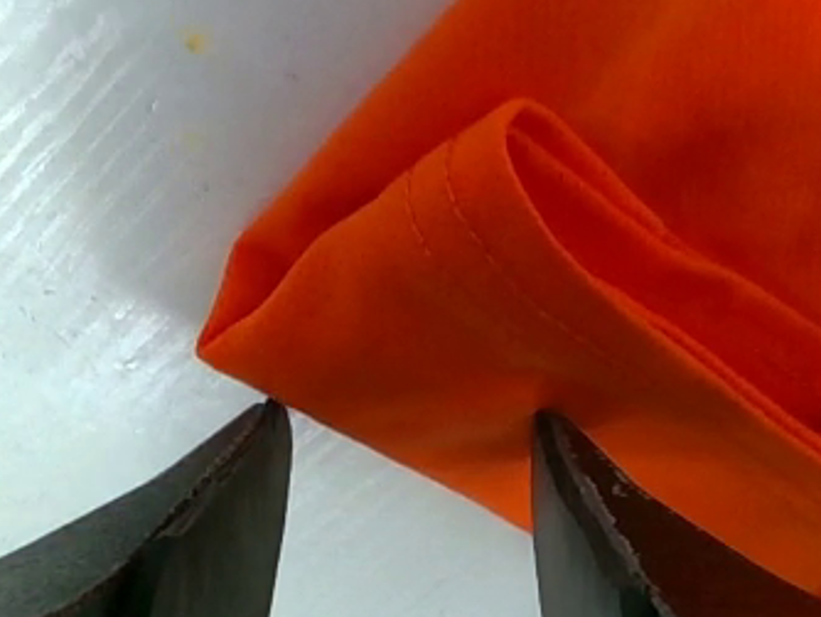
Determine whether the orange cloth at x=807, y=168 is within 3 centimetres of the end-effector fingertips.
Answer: No.
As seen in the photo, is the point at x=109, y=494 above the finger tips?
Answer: No.
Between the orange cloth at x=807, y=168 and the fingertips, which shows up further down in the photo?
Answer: The fingertips.
